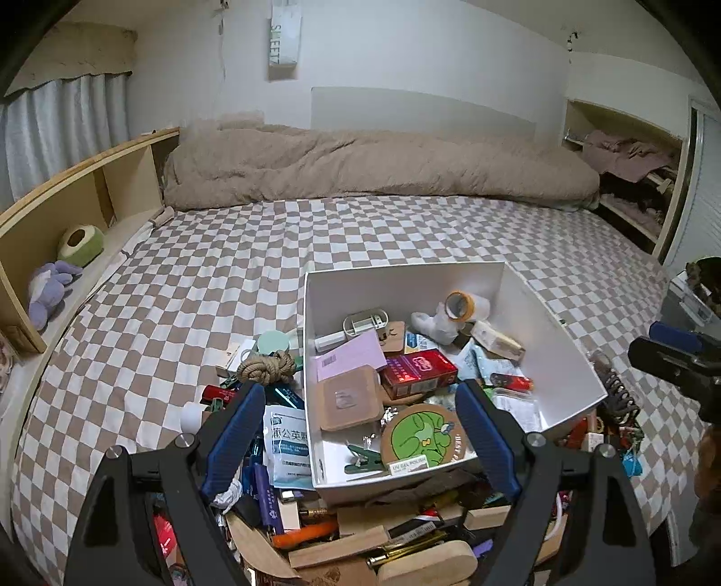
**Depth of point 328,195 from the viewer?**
Point 328,195 sits about 87.8 centimetres away.

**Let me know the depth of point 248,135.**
It's roughly 77.7 centimetres from the lens.

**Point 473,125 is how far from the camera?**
It's roughly 103.6 centimetres from the lens.

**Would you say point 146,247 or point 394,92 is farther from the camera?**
That would be point 394,92.

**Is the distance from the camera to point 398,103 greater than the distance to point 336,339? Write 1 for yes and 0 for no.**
1

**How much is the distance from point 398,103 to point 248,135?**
Approximately 65.2 centimetres.

